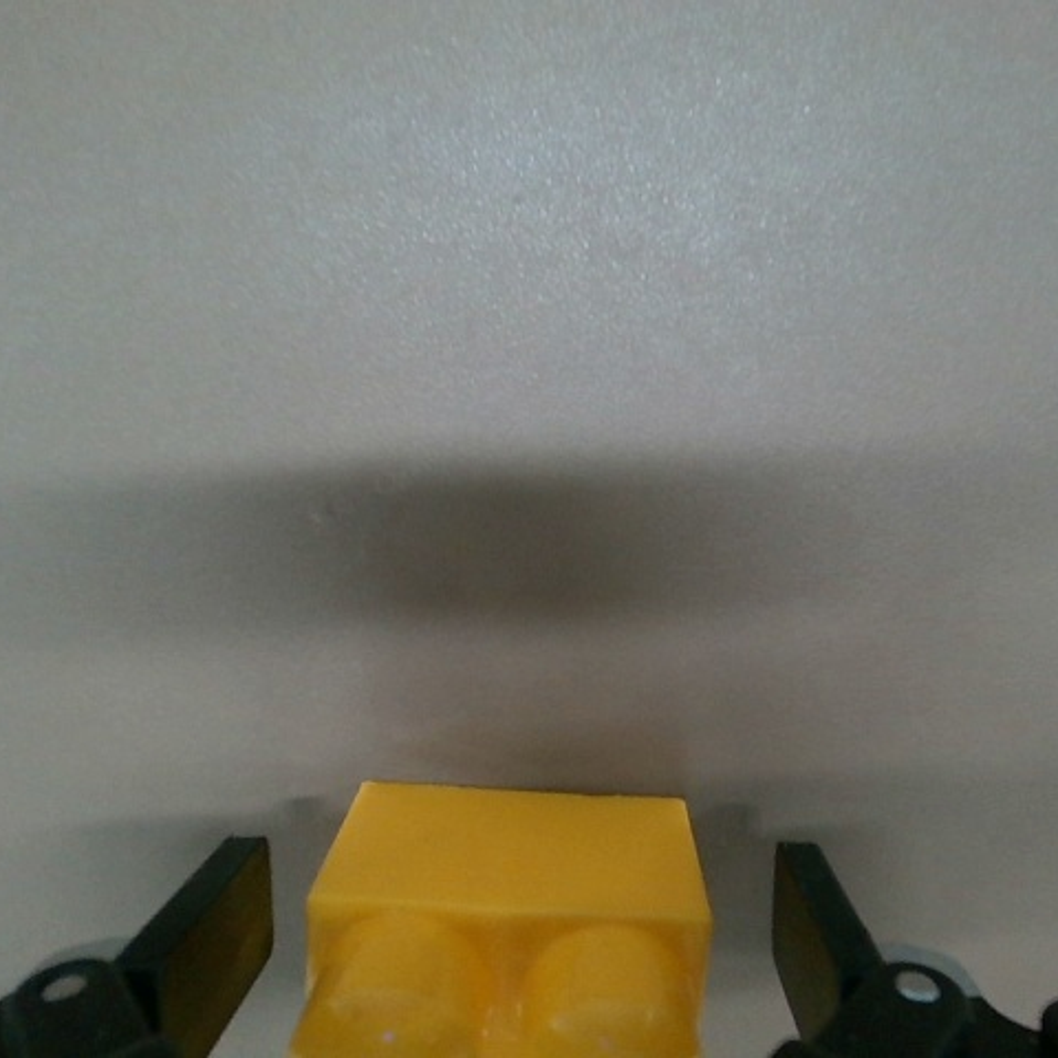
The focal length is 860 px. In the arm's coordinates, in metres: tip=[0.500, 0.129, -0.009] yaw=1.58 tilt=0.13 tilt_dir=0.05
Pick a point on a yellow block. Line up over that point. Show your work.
Yellow block: pixel (492, 924)
Where the gripper would land: (526, 861)
Gap right in the picture ≈ -0.003 m
Gap up in the picture ≈ 0.011 m (measured in the arm's xy plane; from this camera angle, the point appears below the landing spot)
Picture right, in the arm's axes = (cos(yaw), sin(yaw)) = (cos(1.58), sin(1.58)) = (-0.009, 1.000)
Picture up, in the arm's axes = (-sin(yaw), cos(yaw)) = (-1.000, -0.009)
Move = gap right × picture right + gap up × picture up = -0.003 × (-0.009, 1.000) + 0.011 × (-1.000, -0.009) = (-0.011, -0.003) m
Goal = tip + move = (0.500, 0.129) + (-0.011, -0.003) = (0.489, 0.126) m
Length of the move = √((-0.011)² + (-0.003)²) = 0.011 m
Lined up already (within 0.02 m)? 0.011 < 0.02, so yes
